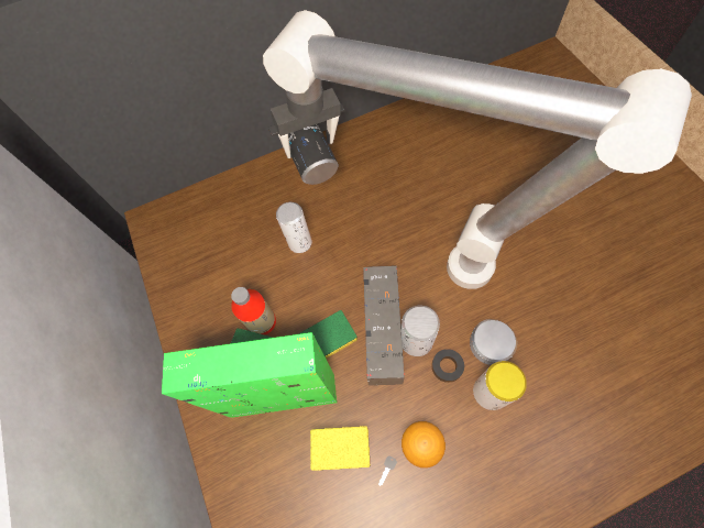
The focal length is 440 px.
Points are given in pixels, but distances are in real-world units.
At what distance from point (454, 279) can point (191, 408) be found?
23.02 inches

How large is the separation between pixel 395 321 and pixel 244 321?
283 mm

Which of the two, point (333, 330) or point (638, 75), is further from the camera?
point (333, 330)

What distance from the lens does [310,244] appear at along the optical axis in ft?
3.239

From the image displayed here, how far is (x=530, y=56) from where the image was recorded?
1.196 meters

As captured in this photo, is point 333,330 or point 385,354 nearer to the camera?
point 385,354

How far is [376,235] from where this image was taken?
3.265 feet

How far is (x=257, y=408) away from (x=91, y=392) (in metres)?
0.281

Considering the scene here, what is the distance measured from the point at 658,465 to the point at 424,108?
910mm

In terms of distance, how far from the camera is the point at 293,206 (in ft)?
2.900

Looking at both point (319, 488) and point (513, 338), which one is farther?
point (513, 338)

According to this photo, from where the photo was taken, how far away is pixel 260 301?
0.821 metres

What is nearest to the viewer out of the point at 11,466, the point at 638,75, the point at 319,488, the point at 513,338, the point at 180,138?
the point at 638,75

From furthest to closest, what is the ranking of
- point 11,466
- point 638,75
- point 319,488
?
point 319,488
point 11,466
point 638,75

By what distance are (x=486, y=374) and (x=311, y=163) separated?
1.559 ft

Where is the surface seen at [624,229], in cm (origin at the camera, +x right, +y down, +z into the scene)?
(59.2, -7.5, 96.1)

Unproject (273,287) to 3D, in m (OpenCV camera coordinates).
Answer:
(-0.170, 0.051, 0.958)

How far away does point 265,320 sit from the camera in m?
0.863

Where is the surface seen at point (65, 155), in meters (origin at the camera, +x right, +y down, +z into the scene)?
(-0.567, -0.214, 0.875)

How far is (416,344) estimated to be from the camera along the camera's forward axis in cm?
79.3

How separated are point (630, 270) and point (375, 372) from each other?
1.909ft

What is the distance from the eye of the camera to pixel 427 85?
53.7 centimetres

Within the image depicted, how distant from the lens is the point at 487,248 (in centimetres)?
76.5
